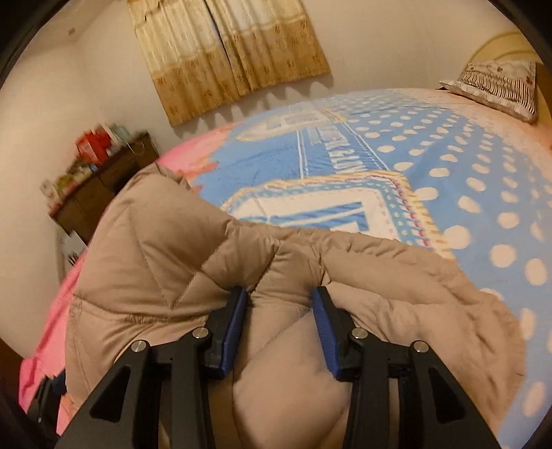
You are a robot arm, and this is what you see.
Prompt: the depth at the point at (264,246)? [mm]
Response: 121

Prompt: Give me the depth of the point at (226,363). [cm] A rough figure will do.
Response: 6

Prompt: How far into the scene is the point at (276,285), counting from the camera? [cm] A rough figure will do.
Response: 12

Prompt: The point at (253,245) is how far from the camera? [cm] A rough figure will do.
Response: 12

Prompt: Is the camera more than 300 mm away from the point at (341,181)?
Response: no

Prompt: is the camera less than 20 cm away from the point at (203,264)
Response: yes

